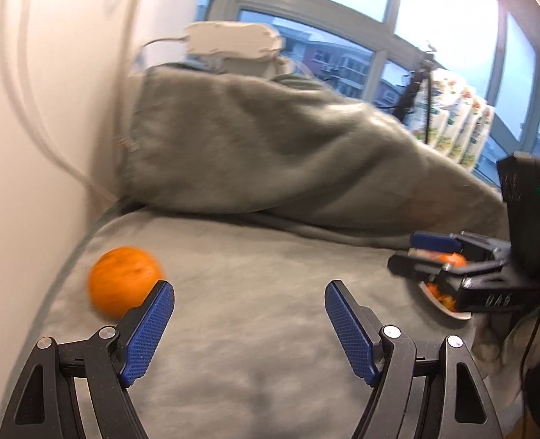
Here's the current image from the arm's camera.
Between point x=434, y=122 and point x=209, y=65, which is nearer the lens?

Point x=209, y=65 is closer.

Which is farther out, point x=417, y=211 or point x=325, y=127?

Point x=417, y=211 is farther.

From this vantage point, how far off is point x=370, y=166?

I'd estimate 31.8 cm.

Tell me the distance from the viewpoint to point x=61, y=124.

Point x=61, y=124 sits about 15.2 cm away.

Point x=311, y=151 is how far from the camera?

Point x=311, y=151 sits about 29.2 cm away.

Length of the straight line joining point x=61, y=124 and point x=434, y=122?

Just about 69.8 cm.

